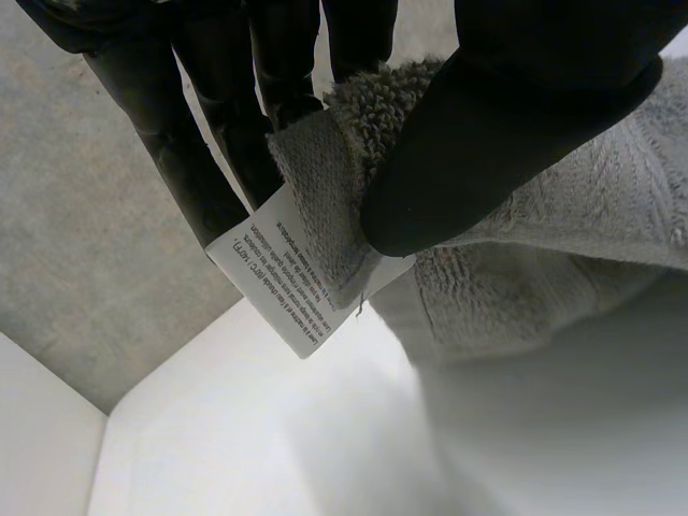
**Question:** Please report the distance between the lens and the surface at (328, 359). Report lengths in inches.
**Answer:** 17.0 in

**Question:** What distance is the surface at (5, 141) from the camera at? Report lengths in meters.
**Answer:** 0.565 m

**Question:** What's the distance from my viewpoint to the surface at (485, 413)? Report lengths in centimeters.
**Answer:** 28.1 cm

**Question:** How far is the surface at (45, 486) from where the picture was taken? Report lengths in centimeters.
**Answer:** 46.1 cm

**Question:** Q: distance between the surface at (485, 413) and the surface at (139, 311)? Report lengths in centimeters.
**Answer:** 57.9 cm

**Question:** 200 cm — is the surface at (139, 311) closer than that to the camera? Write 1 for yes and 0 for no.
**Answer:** 1

